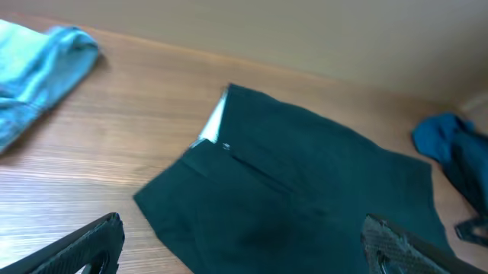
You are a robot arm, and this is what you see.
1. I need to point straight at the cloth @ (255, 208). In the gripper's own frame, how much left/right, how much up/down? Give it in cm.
Right 1.7 centimetres, down 19.9 centimetres.
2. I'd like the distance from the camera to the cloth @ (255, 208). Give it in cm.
Approximately 39.0 centimetres.
